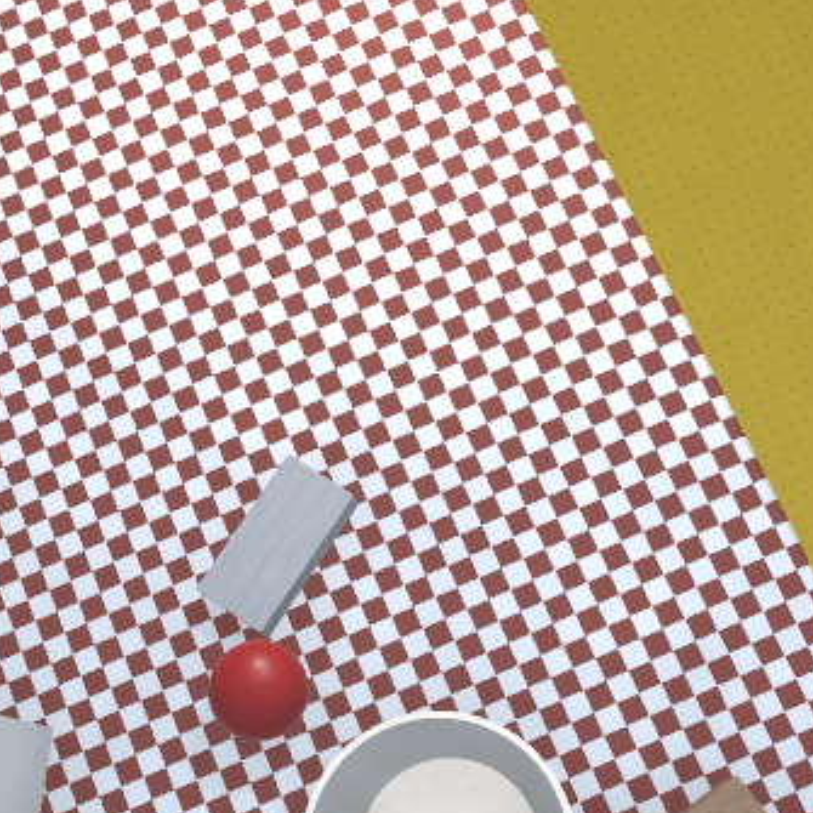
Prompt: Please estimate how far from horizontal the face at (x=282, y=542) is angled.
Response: 0 degrees.

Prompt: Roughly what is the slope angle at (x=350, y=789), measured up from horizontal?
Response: 80 degrees.

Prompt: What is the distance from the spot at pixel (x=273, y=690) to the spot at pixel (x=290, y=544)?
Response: 0.07 meters.

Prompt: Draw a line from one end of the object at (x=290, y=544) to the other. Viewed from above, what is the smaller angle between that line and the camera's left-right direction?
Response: 56 degrees.

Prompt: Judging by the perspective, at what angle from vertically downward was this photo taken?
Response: 18 degrees.

